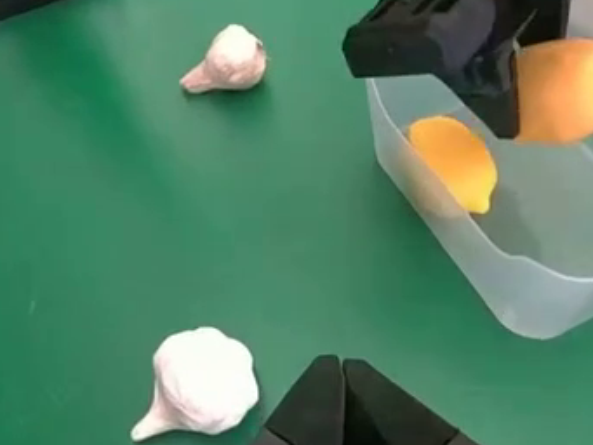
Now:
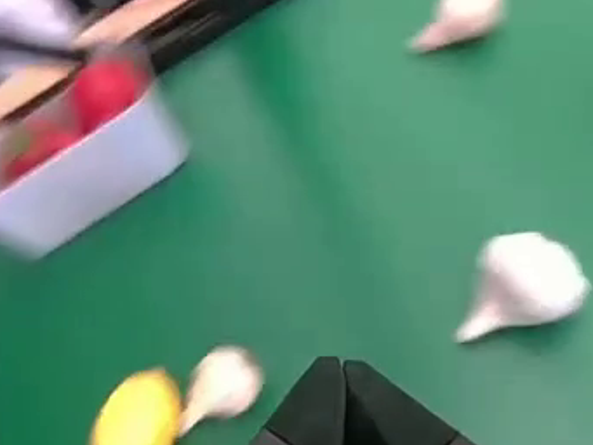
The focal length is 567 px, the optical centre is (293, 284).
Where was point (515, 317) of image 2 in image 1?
[187, 422]
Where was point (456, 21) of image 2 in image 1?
[221, 70]
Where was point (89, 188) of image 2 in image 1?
out of view
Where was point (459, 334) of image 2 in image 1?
[135, 432]
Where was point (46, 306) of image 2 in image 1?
out of view
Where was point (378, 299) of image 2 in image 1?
[65, 375]
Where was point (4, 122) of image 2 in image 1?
out of view
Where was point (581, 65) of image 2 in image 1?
[334, 142]
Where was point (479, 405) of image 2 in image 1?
out of view
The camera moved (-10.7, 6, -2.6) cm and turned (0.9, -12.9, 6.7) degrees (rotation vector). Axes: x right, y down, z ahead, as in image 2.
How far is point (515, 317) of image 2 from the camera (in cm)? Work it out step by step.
In image 1: (187, 422)
Lens distortion: small
With the camera's turn undone = (187, 422) rotated by (-0.9, 12.9, -6.7) degrees = (333, 434)
Shift in x = 333 - 515 = -182 px
Pixels from centre = 333 - 293 = 40 px
Depth = (focal length · move right - pixels from centre · move ahead) / shift = (567 · (-10.7) - 40 · (-2.6)) / (-182) = (-6066.9 - (-104)) / (-182) = -5962.9 / (-182) = 32.8 cm
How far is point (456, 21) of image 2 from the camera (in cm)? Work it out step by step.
In image 1: (221, 70)
Lens distortion: small
With the camera's turn undone = (221, 70) rotated by (-0.9, 12.9, -6.7) degrees = (325, 84)
Shift in x = 325 - 456 = -131 px
Pixels from centre = 325 - 293 = 32 px
Depth = (focal length · move right - pixels from centre · move ahead) / shift = (567 · (-10.7) - 32 · (-2.6)) / (-131) = (-6066.9 - (-83.2)) / (-131) = -5983.7 / (-131) = 45.7 cm
